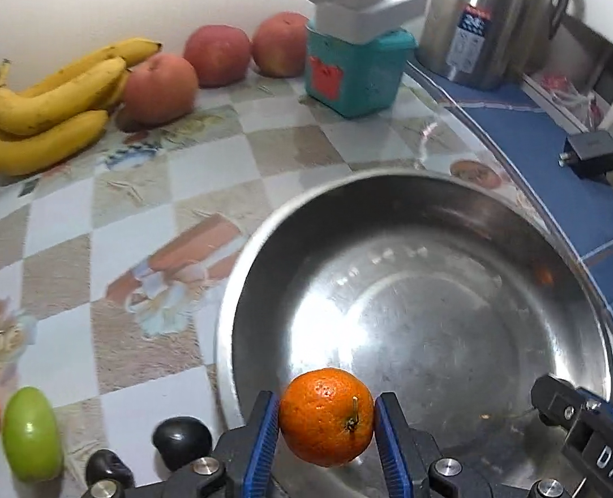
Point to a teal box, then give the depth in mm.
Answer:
(356,75), 270 mm

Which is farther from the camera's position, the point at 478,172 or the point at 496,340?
the point at 478,172

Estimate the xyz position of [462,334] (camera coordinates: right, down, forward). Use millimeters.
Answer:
(93, 49, 188)

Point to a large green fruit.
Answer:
(32, 434)

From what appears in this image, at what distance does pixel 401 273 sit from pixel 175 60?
263mm

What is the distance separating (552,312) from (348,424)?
17.9cm

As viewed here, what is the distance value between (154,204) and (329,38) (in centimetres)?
19.2

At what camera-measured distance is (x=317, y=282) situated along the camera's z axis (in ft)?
0.655

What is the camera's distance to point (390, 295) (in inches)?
7.90

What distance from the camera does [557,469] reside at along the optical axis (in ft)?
0.408

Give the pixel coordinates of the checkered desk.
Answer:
(136,183)

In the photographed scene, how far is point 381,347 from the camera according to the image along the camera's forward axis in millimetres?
181

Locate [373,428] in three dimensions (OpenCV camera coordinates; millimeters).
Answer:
(23, 60, 105)

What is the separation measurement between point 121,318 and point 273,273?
0.317 ft

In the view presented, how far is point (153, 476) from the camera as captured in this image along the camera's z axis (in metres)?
0.133

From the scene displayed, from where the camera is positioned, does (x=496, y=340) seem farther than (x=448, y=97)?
No

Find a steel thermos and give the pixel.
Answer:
(492, 7)

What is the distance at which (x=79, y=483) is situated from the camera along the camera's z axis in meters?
0.125

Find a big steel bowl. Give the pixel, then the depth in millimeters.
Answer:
(430,194), 223 millimeters

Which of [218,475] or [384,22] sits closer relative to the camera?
[218,475]

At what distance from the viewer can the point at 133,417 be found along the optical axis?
151 millimetres

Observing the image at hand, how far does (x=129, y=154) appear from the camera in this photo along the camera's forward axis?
0.874ft
